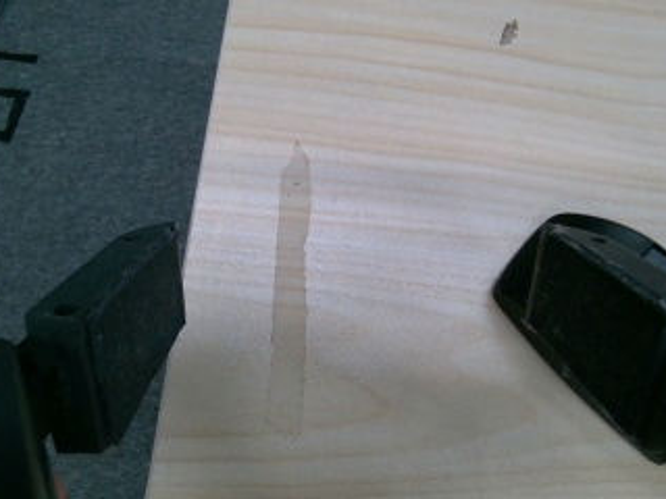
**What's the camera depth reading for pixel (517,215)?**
Roughly 152 mm.

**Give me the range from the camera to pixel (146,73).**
Close to 1012 mm.

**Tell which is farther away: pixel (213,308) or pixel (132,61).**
I think pixel (132,61).

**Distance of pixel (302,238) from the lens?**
Roughly 140 mm from the viewpoint.

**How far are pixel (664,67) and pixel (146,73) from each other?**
Around 1048 mm.

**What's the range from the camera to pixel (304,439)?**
Roughly 119 mm from the viewpoint.

